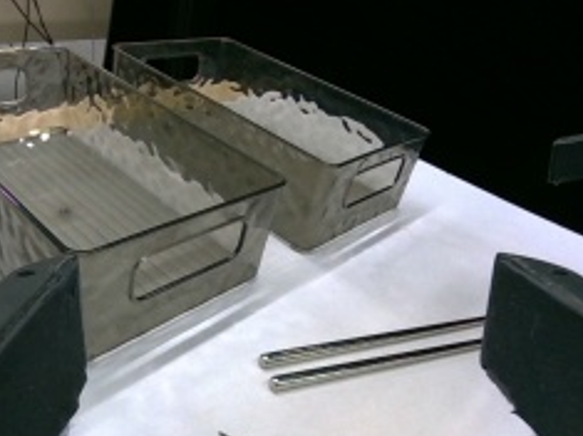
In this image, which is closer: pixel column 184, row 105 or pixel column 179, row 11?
Pixel column 184, row 105.

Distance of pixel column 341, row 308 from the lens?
Approximately 0.367 m.

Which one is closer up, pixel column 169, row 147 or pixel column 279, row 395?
Pixel column 279, row 395.

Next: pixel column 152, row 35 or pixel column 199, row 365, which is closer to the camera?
Pixel column 199, row 365.

